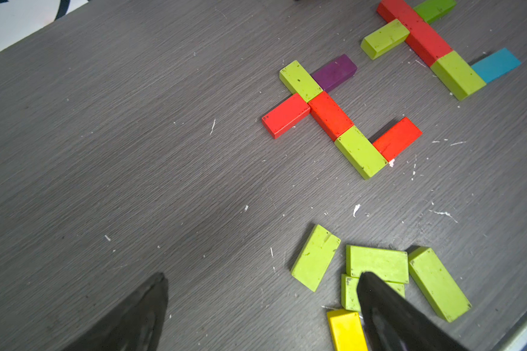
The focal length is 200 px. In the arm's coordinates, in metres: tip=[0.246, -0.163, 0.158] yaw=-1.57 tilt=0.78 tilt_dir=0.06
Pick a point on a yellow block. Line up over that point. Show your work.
Yellow block: pixel (348, 338)
Going straight down, the gripper lands at: (267, 259)
Gap right in the picture ~ 0.079 m
Gap up in the picture ~ -0.067 m
Picture right, in the arm's axes = (cos(yaw), sin(yaw)) = (cos(-1.57), sin(-1.57)) = (0.001, -1.000)
Picture up, in the arm's axes = (-sin(yaw), cos(yaw)) = (1.000, 0.001)
Move = gap right * picture right + gap up * picture up = 0.079 * (0.001, -1.000) + (-0.067) * (1.000, 0.001) = (-0.067, -0.079) m
Goal = tip + move = (0.246, -0.163) + (-0.067, -0.079) = (0.179, -0.242) m
Distance to move = sqrt((-0.067)**2 + (-0.079)**2) = 0.104 m
Lined up before the move (within 0.02 m)? 0.104 >= 0.02, so no
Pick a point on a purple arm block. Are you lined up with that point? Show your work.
Purple arm block: pixel (330, 76)
Going straight down, the gripper lands at: (267, 259)
Gap right in the picture ~ 0.090 m
Gap up in the picture ~ 0.218 m
Picture right, in the arm's axes = (cos(yaw), sin(yaw)) = (cos(-1.57), sin(-1.57)) = (0.001, -1.000)
Picture up, in the arm's axes = (-sin(yaw), cos(yaw)) = (1.000, 0.001)
Move = gap right * picture right + gap up * picture up = 0.090 * (0.001, -1.000) + 0.218 * (1.000, 0.001) = (0.218, -0.090) m
Goal = tip + move = (0.246, -0.163) + (0.218, -0.090) = (0.464, -0.253) m
Distance to move = sqrt(0.218**2 + (-0.090)**2) = 0.236 m
Lined up (within 0.02 m)? 0.236 >= 0.02, so no
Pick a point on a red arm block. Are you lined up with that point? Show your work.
Red arm block: pixel (396, 139)
Going straight down, the gripper lands at: (267, 259)
Gap right in the picture ~ 0.160 m
Gap up in the picture ~ 0.130 m
Picture right, in the arm's axes = (cos(yaw), sin(yaw)) = (cos(-1.57), sin(-1.57)) = (0.001, -1.000)
Picture up, in the arm's axes = (-sin(yaw), cos(yaw)) = (1.000, 0.001)
Move = gap right * picture right + gap up * picture up = 0.160 * (0.001, -1.000) + 0.130 * (1.000, 0.001) = (0.130, -0.160) m
Goal = tip + move = (0.246, -0.163) + (0.130, -0.160) = (0.376, -0.323) m
Distance to move = sqrt(0.130**2 + (-0.160)**2) = 0.206 m
Lined up (within 0.02 m)? 0.206 >= 0.02, so no
